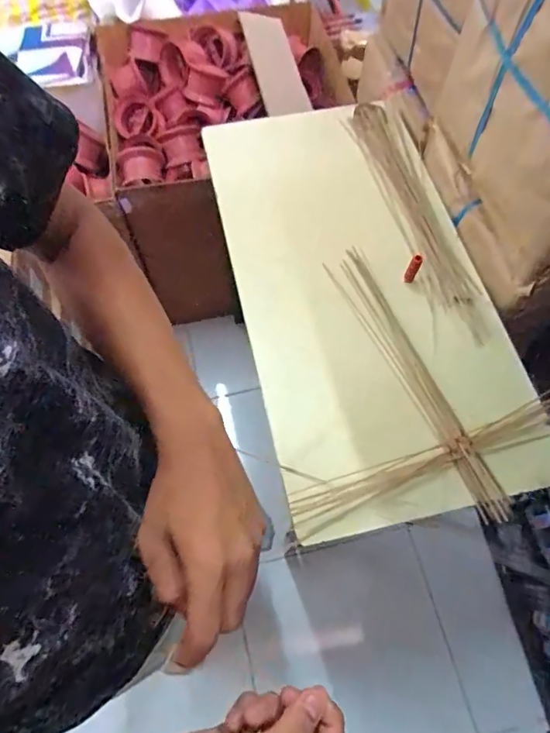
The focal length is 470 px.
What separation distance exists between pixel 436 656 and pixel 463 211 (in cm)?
114.1

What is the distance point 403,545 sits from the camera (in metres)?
1.389

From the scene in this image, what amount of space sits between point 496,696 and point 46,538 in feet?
4.347

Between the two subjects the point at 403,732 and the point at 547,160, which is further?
the point at 403,732

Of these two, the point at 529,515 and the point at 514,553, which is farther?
the point at 514,553

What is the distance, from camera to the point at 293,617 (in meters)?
1.239

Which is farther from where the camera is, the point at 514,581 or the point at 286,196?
the point at 514,581

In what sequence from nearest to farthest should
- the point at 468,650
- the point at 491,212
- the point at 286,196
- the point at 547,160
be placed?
the point at 547,160, the point at 491,212, the point at 286,196, the point at 468,650

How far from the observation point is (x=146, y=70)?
50.91 inches

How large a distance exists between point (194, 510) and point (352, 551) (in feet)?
4.045

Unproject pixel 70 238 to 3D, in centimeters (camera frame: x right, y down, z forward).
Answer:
(-16.4, -10.3, 37.6)

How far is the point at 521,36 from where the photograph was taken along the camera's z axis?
1.871 feet

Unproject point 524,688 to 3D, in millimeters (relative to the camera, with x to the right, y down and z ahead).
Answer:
(607, 785, 1140)

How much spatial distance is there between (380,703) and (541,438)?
96.5 cm

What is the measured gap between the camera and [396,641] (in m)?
1.302

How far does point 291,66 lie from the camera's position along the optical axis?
1.284 m

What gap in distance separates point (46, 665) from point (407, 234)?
79.1 cm

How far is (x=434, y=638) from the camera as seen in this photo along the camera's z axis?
1277 millimetres

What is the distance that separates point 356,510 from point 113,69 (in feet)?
4.489

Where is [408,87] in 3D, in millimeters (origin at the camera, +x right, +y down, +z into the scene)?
(285, -594, 998)

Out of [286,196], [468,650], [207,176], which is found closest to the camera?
[286,196]

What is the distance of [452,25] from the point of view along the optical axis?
0.818 m

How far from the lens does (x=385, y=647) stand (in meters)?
1.300
